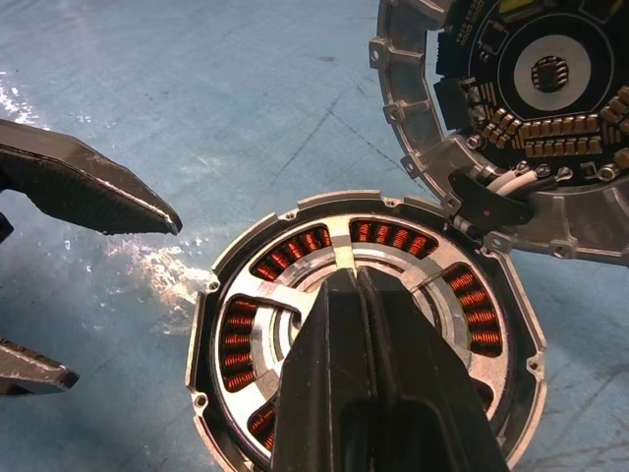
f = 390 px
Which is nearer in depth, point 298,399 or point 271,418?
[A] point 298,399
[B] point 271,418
A
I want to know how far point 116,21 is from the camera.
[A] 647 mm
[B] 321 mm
B
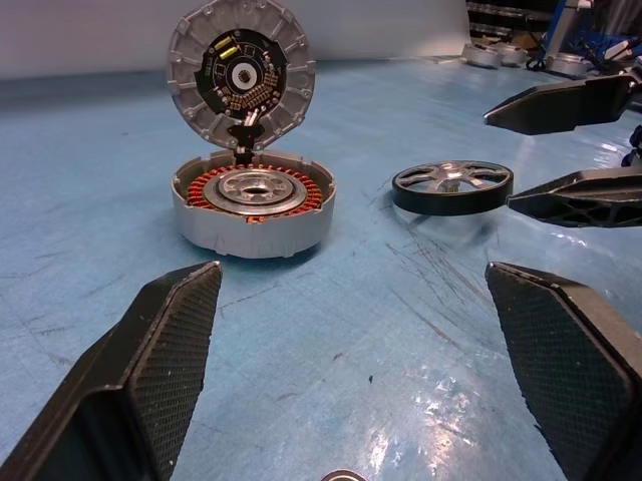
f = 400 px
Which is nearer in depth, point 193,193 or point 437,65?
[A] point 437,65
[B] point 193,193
B
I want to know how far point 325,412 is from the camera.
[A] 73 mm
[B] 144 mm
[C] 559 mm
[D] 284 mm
B
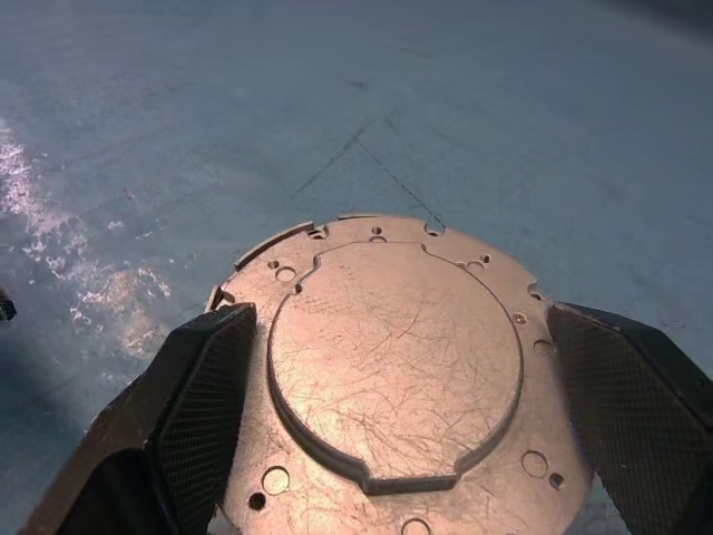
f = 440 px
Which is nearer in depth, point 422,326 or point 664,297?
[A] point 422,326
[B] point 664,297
A
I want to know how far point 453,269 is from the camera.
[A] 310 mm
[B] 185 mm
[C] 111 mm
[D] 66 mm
C
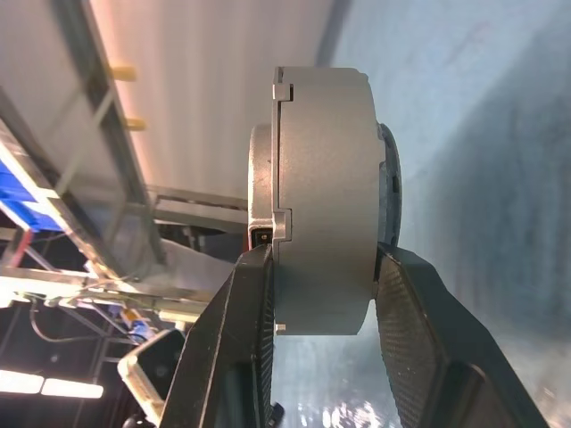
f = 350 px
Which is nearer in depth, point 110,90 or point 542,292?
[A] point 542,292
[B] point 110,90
A
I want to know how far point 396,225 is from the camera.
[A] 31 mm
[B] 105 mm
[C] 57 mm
B
